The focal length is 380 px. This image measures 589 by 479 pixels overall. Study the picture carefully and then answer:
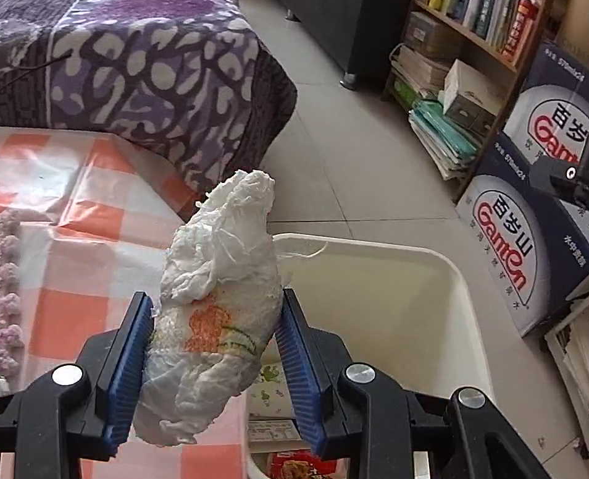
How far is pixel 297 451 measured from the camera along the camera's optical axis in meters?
0.428

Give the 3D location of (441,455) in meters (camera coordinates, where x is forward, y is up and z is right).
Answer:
(0.072, -0.048, 0.036)

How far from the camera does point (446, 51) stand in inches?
37.76

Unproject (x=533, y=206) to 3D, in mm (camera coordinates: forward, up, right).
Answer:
(655, 54, 489)

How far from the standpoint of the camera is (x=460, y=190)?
0.880 metres

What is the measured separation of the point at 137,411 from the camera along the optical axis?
3.65 inches

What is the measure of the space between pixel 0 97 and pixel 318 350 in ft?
1.691

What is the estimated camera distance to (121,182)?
36.4 centimetres

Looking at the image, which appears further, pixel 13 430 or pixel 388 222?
pixel 388 222

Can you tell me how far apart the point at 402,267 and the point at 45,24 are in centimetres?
56.2

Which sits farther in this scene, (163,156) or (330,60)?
(330,60)

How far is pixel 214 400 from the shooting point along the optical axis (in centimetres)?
9.2

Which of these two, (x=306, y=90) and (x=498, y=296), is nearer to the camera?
(x=498, y=296)

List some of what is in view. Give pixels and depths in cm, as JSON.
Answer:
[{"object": "white bin", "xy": [437, 261], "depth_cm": 38.2}, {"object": "purple bed", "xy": [36, 47], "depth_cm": 36.1}, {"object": "crumpled white paper wad", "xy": [221, 271], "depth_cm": 10.5}, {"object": "pink knitted strip", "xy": [5, 294], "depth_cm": 23.1}]

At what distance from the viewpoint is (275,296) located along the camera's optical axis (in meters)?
0.109

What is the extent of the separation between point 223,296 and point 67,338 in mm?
201

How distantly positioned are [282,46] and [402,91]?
56.7cm

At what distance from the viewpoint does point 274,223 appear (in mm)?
733
